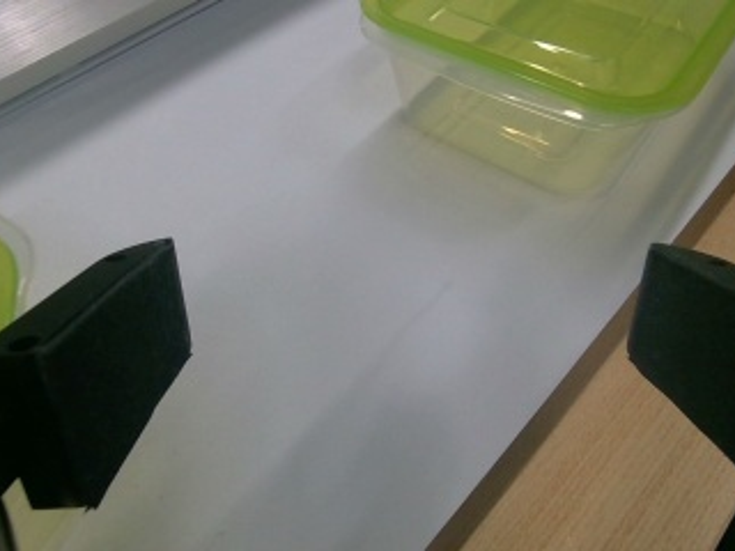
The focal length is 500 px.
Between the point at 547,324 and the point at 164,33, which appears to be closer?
the point at 547,324

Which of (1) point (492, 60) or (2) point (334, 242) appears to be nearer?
(1) point (492, 60)

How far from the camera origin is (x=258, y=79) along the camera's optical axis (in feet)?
0.757

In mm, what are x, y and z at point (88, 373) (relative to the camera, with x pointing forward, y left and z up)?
(68, 38, -13)

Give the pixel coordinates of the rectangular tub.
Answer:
(563, 70)

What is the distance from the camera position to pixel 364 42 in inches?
9.53

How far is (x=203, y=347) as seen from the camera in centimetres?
15.5

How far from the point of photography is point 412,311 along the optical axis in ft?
0.518

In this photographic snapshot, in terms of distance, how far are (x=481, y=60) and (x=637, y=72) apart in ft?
0.338

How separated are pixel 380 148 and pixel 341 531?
0.456 ft

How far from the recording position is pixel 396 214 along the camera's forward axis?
181mm

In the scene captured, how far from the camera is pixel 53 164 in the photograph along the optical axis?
20.7 centimetres

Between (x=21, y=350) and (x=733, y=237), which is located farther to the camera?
(x=733, y=237)

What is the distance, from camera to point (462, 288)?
16.2 centimetres

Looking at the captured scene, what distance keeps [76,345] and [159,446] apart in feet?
0.277

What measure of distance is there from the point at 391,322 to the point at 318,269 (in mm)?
32

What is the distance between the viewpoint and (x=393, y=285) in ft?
0.538

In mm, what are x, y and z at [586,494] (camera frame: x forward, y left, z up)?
(140, -62, -62)
